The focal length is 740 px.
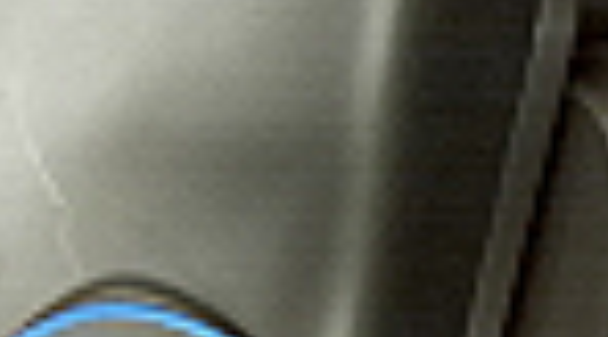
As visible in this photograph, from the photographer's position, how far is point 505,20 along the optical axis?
0.610 ft

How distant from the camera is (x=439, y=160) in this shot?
0.202 meters

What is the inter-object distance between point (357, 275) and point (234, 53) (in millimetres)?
72

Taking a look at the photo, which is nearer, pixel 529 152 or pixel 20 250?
pixel 529 152

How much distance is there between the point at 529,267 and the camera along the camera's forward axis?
0.189 m

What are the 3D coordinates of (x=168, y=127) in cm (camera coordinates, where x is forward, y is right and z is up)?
(21.0, -3.5, 1.1)

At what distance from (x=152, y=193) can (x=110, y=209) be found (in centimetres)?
1.1

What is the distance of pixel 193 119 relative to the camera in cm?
21.0

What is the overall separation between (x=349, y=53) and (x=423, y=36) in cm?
2.2

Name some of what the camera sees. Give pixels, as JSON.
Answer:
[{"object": "thin blue cable", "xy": [119, 316]}]

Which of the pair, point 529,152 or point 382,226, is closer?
point 529,152

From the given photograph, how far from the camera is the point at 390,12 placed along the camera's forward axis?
0.691 feet

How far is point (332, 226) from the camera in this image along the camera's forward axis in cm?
21.7

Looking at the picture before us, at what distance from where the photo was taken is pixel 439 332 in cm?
19.8

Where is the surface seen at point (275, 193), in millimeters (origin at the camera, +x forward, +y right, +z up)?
(214, -7, -7)

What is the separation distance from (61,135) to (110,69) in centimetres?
2.1

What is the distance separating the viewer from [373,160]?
0.703ft
